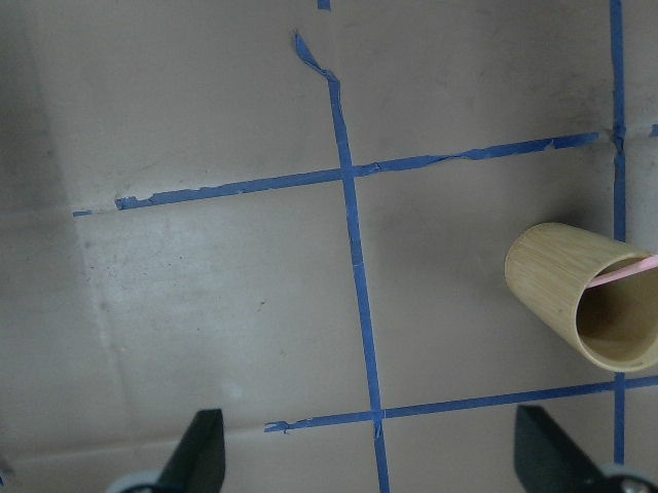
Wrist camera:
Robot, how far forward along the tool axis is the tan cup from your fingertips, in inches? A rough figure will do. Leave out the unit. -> 8
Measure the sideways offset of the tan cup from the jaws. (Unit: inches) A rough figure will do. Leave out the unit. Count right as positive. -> 8
